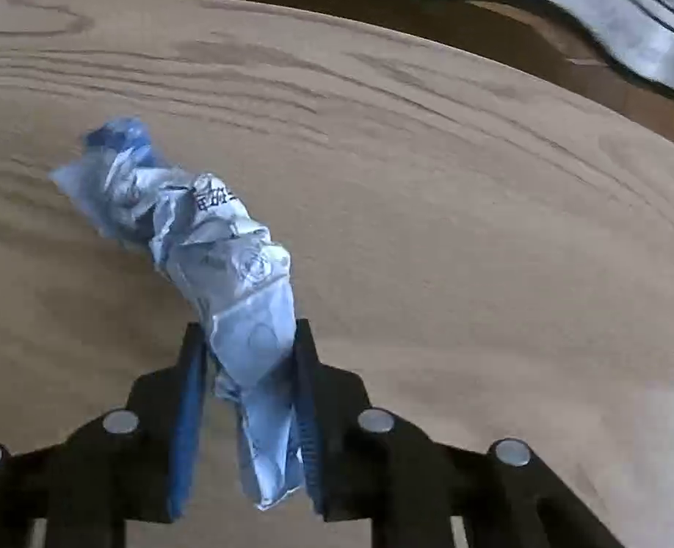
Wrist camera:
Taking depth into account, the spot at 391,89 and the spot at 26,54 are 223 mm apart.
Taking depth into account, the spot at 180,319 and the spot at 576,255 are 172 mm apart.
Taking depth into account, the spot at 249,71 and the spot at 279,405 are 175 mm apart.
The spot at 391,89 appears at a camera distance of 218 mm.
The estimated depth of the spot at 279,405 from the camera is 106 mm.
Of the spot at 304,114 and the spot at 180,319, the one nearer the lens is the spot at 180,319.
